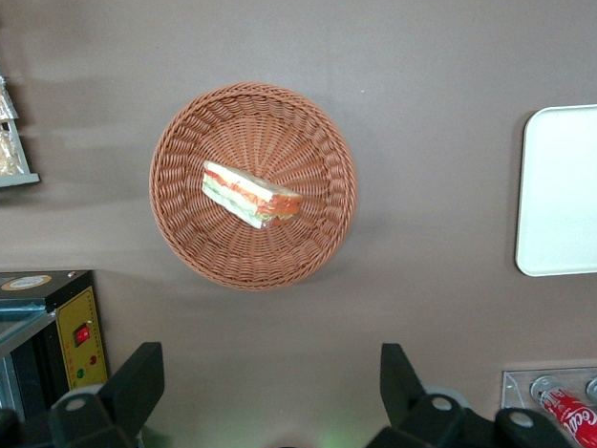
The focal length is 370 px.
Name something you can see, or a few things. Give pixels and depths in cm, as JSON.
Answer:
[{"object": "tray", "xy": [565, 192], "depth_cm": 57.4}, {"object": "basket", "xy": [184, 235], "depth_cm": 55.9}, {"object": "sandwich", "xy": [249, 194], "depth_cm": 46.8}]

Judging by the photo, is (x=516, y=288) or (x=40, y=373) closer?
(x=40, y=373)

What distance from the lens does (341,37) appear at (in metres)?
0.533

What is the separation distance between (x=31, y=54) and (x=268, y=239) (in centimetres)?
43.4

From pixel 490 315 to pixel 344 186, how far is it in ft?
1.137

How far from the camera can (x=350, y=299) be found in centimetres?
61.5

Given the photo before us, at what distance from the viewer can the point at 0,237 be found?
0.596m

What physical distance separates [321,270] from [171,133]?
12.05 inches

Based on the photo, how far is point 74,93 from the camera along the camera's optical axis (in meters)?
0.551

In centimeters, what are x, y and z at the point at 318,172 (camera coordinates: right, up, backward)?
(3.0, 7.7, -55.8)

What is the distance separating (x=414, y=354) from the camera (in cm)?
63.5

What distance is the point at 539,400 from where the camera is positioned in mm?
640

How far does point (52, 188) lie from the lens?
1.901 ft

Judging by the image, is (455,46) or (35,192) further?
(35,192)

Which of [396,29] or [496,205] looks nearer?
[396,29]

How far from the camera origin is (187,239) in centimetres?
56.1

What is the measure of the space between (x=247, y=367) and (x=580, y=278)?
1.905ft

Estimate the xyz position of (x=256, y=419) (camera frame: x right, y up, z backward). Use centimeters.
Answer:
(-7.6, -35.4, -66.2)
